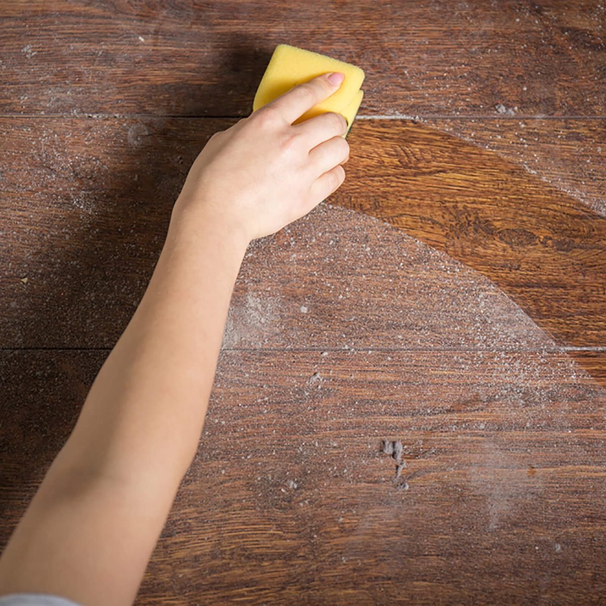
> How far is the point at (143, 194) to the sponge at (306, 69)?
14.6 cm.
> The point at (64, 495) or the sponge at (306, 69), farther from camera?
The sponge at (306, 69).
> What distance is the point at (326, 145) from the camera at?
60.7 cm.
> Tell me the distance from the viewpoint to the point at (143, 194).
63.5 cm.
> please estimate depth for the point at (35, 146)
64.4 cm.
